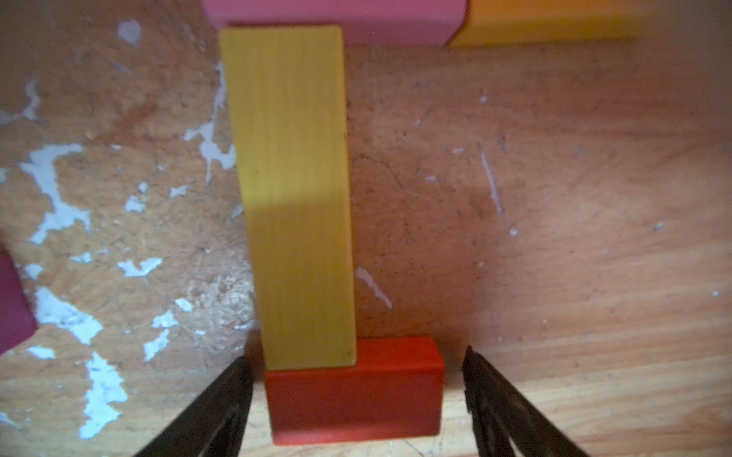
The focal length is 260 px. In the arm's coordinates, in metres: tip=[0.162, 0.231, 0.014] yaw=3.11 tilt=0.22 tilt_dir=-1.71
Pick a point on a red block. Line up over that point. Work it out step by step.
Red block: pixel (352, 392)
Where the gripper would land: (360, 370)
Offset right in the image: about -0.003 m
Offset up in the image: about 0.001 m
Image right, in the arm's axes = (cos(yaw), sin(yaw)) = (cos(3.11), sin(3.11)) = (-1.000, 0.032)
Image up, in the arm's axes = (-sin(yaw), cos(yaw)) = (-0.032, -1.000)
Move = offset right * image right + offset up * image up = -0.003 * (-1.000, 0.032) + 0.001 * (-0.032, -1.000) = (0.003, -0.001) m
New position = tip + move = (0.162, 0.231) + (0.003, -0.001) = (0.165, 0.230) m
Distance to move = sqrt(0.003^2 + (-0.001)^2) = 0.003 m
Lined up before the move (within 0.02 m)? 0.003 < 0.02, so yes
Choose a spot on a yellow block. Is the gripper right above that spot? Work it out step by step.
Yellow block: pixel (292, 197)
Where the gripper would land: (360, 370)
Offset right in the image: about -0.019 m
Offset up in the image: about 0.061 m
Image right, in the arm's axes = (cos(yaw), sin(yaw)) = (cos(3.11), sin(3.11)) = (-1.000, 0.032)
Image up, in the arm's axes = (-sin(yaw), cos(yaw)) = (-0.032, -1.000)
Move = offset right * image right + offset up * image up = -0.019 * (-1.000, 0.032) + 0.061 * (-0.032, -1.000) = (0.017, -0.062) m
New position = tip + move = (0.162, 0.231) + (0.017, -0.062) = (0.179, 0.169) m
Distance to move = sqrt(0.017^2 + (-0.062)^2) = 0.064 m
Lined up (within 0.02 m)? 0.064 >= 0.02, so no
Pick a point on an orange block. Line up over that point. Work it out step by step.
Orange block: pixel (546, 19)
Where the gripper would land: (360, 370)
Offset right in the image: about 0.046 m
Offset up in the image: about 0.103 m
Image right, in the arm's axes = (cos(yaw), sin(yaw)) = (cos(3.11), sin(3.11)) = (-1.000, 0.032)
Image up, in the arm's axes = (-sin(yaw), cos(yaw)) = (-0.032, -1.000)
Move = offset right * image right + offset up * image up = 0.046 * (-1.000, 0.032) + 0.103 * (-0.032, -1.000) = (-0.049, -0.102) m
New position = tip + move = (0.162, 0.231) + (-0.049, -0.102) = (0.113, 0.129) m
Distance to move = sqrt((-0.049)^2 + (-0.102)^2) = 0.113 m
Lined up before the move (within 0.02 m)? 0.113 >= 0.02, so no
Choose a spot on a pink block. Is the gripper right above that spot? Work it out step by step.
Pink block: pixel (337, 15)
Where the gripper would land: (360, 370)
Offset right in the image: about -0.006 m
Offset up in the image: about 0.102 m
Image right, in the arm's axes = (cos(yaw), sin(yaw)) = (cos(3.11), sin(3.11)) = (-1.000, 0.032)
Image up, in the arm's axes = (-sin(yaw), cos(yaw)) = (-0.032, -1.000)
Move = offset right * image right + offset up * image up = -0.006 * (-1.000, 0.032) + 0.102 * (-0.032, -1.000) = (0.003, -0.102) m
New position = tip + move = (0.162, 0.231) + (0.003, -0.102) = (0.165, 0.129) m
Distance to move = sqrt(0.003^2 + (-0.102)^2) = 0.102 m
Lined up (within 0.02 m)? 0.102 >= 0.02, so no
